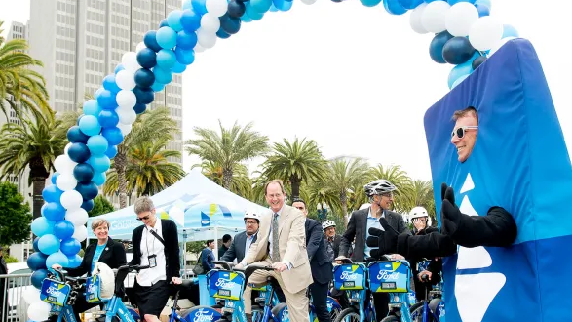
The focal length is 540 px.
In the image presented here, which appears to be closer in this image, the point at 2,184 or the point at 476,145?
the point at 476,145

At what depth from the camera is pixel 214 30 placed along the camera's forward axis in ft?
27.8

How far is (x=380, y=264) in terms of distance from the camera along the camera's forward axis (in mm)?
4993

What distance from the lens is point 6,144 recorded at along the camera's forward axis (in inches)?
1186

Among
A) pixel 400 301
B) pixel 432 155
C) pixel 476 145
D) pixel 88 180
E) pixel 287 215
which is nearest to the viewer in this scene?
pixel 476 145

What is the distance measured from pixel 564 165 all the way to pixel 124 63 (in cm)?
796

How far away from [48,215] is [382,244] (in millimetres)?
6929

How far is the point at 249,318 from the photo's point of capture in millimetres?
5823

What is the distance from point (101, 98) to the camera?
9024mm

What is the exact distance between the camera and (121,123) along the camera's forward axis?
920 centimetres

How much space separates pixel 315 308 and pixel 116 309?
2.25 meters

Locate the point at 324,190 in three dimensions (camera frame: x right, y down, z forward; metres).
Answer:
(3.07, 2.39, 43.23)

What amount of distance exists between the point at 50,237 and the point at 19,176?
26.2m

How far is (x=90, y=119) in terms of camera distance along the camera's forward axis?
8.83 m

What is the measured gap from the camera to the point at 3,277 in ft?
30.8

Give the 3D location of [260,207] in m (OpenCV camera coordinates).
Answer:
(-0.74, 1.36, 15.85)

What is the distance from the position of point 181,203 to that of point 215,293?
987 centimetres

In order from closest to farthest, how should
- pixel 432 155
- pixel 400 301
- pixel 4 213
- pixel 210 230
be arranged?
pixel 432 155, pixel 400 301, pixel 210 230, pixel 4 213

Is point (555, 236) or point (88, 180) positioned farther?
point (88, 180)

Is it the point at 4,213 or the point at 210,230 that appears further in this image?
the point at 4,213

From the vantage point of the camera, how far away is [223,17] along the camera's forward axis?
8343 millimetres

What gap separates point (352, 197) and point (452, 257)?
42.8m

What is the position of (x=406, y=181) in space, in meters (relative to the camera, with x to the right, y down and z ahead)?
(10.65, 1.76, 47.15)
